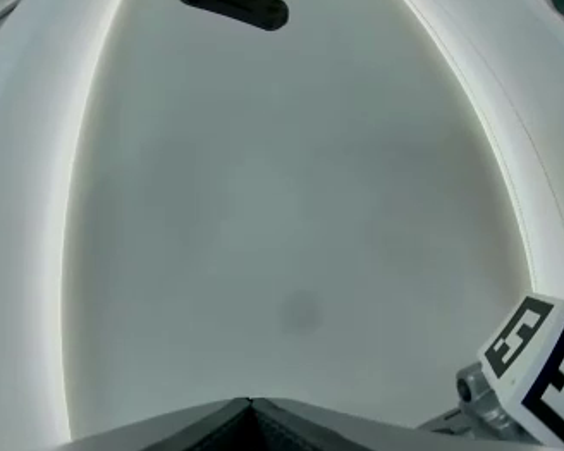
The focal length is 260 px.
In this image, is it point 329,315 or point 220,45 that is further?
point 220,45

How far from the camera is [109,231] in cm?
35.3

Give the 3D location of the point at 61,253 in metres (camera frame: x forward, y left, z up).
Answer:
(0.336, 0.361, -0.033)

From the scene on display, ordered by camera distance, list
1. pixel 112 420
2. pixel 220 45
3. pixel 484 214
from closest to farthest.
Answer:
1. pixel 112 420
2. pixel 484 214
3. pixel 220 45

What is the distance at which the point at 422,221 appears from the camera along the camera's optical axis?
35.9 cm

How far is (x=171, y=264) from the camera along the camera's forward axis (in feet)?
1.110

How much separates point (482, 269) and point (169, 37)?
2.371 ft

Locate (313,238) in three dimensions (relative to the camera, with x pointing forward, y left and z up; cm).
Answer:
(35.2, -4.3, -1.7)

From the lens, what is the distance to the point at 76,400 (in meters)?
0.265

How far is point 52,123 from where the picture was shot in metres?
0.360

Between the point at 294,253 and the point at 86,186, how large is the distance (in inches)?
14.47

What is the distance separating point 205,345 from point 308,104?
40.0 cm

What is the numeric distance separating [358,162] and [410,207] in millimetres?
98

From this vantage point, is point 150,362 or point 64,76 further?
point 64,76

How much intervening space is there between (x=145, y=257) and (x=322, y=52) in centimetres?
47.5

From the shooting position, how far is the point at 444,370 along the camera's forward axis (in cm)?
29.4

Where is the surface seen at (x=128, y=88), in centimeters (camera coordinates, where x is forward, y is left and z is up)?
(44.4, 29.1, 28.3)

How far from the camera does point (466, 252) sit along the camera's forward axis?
1.133 ft

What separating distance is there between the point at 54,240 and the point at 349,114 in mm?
522

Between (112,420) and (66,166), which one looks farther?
(66,166)

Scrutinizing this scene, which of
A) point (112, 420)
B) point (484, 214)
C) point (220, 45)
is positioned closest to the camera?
point (112, 420)

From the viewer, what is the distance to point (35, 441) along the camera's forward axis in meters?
0.181

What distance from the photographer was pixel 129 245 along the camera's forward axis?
1.135 feet
